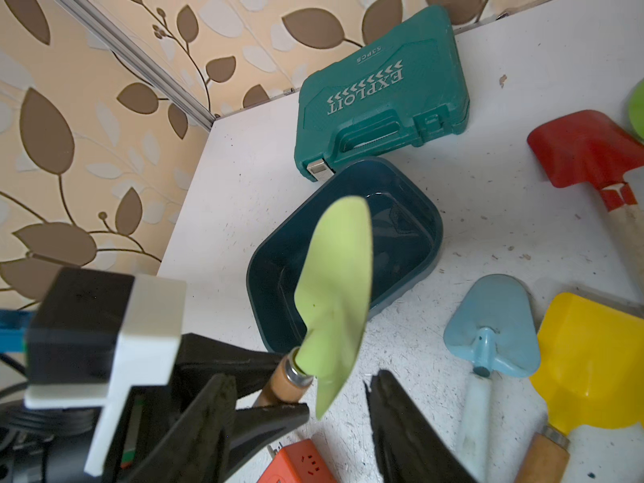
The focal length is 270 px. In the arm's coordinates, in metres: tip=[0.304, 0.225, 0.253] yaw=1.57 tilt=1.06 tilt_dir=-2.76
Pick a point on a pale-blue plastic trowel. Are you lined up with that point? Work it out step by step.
Pale-blue plastic trowel: at (488, 327)
Spot straight below the gripper: (338, 389)
Gap right in the image ≈ 0.063 m
Gap up in the image ≈ 0.048 m
Image right, in the arm's axes = (cos(yaw), sin(yaw)) = (cos(1.57), sin(1.57)) = (0.001, 1.000)
Image up, in the arm's axes = (-sin(yaw), cos(yaw)) = (-1.000, 0.001)
Move = gap right × image right + gap up × image up = 0.063 × (0.001, 1.000) + 0.048 × (-1.000, 0.001) = (-0.048, 0.063) m
New position = tip + move = (0.304, 0.225) + (-0.048, 0.063) = (0.256, 0.288) m
Length of the move = √((-0.048)² + 0.063²) = 0.079 m
Lined up (within 0.02 m)? 0.079 ≥ 0.02, so no
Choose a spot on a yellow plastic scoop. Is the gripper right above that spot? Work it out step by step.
Yellow plastic scoop: at (605, 363)
Spot straight below the gripper: (338, 389)
Gap right in the image ≈ 0.131 m
Gap up in the image ≈ 0.017 m
Image right, in the arm's axes = (cos(yaw), sin(yaw)) = (cos(1.57), sin(1.57)) = (0.001, 1.000)
Image up, in the arm's axes = (-sin(yaw), cos(yaw)) = (-1.000, 0.001)
Move = gap right × image right + gap up × image up = 0.131 × (0.001, 1.000) + 0.017 × (-1.000, 0.001) = (-0.017, 0.131) m
New position = tip + move = (0.304, 0.225) + (-0.017, 0.131) = (0.287, 0.356) m
Length of the move = √((-0.017)² + 0.131²) = 0.132 m
Lined up (within 0.02 m)? 0.132 ≥ 0.02, so no
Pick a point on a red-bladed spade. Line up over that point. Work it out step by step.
Red-bladed spade: at (593, 150)
Spot straight below the gripper: (338, 389)
Gap right in the image ≈ 0.180 m
Gap up in the image ≈ 0.181 m
Image right, in the arm's axes = (cos(yaw), sin(yaw)) = (cos(1.57), sin(1.57)) = (0.001, 1.000)
Image up, in the arm's axes = (-sin(yaw), cos(yaw)) = (-1.000, 0.001)
Move = gap right × image right + gap up × image up = 0.180 × (0.001, 1.000) + 0.181 × (-1.000, 0.001) = (-0.181, 0.180) m
New position = tip + move = (0.304, 0.225) + (-0.181, 0.180) = (0.123, 0.405) m
Length of the move = √((-0.181)² + 0.180²) = 0.255 m
Lined up before the move (within 0.02 m)? 0.255 ≥ 0.02, so no
